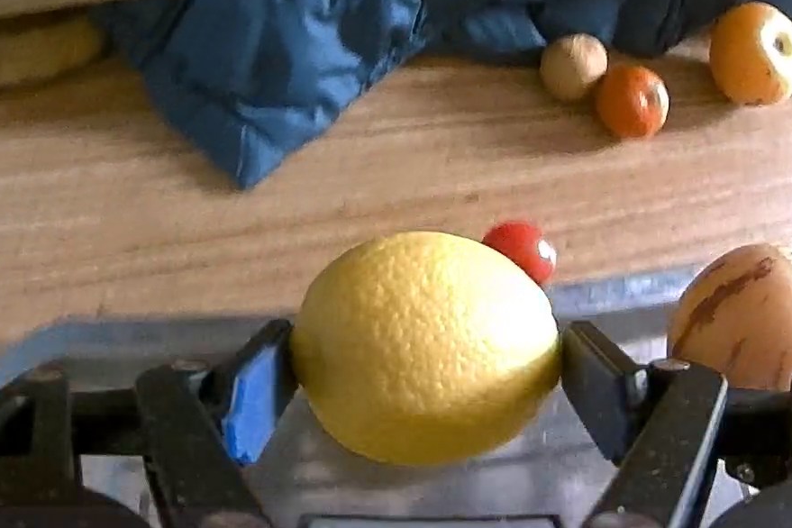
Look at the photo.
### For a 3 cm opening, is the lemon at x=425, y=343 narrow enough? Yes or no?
No

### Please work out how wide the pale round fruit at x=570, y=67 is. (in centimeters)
2.4 cm

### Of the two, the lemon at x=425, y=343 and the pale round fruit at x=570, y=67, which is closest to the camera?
The lemon

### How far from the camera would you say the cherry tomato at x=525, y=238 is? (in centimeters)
21.7 cm

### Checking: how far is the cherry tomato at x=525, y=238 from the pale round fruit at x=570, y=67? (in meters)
0.080 m

